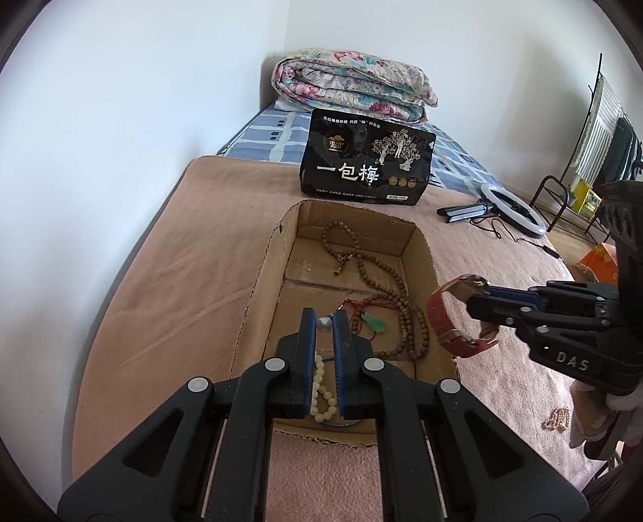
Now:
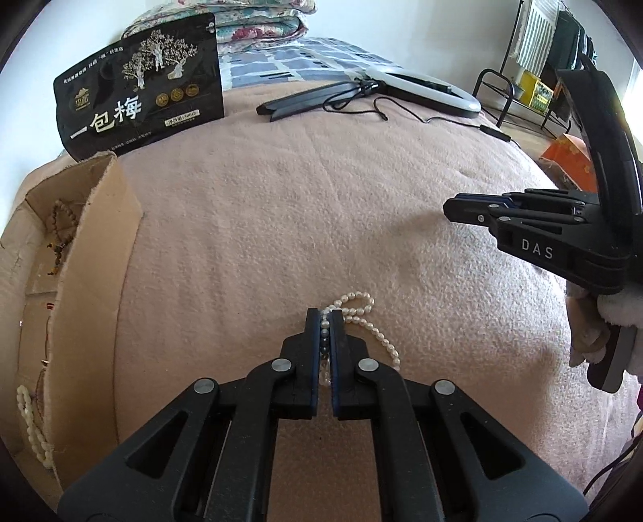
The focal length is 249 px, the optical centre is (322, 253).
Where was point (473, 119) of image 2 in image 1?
[540, 240]
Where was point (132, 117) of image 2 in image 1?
[369, 181]
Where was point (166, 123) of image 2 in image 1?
[387, 196]
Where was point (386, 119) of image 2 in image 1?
[499, 237]
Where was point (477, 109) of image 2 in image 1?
[543, 232]
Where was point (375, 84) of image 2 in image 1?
[491, 206]
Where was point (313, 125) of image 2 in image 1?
[468, 233]
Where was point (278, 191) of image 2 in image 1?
[467, 272]
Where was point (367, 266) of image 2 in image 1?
hidden
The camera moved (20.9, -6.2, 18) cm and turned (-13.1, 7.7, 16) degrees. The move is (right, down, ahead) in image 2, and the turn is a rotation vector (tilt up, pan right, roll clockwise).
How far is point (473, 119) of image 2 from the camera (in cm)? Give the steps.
Same point in image 1: (540, 240)
Lens distortion: too large to triangulate
Estimated depth: about 35.3 cm
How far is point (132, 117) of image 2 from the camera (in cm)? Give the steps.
Same point in image 1: (369, 181)
Lens distortion: too large to triangulate
Estimated depth: about 19.9 cm
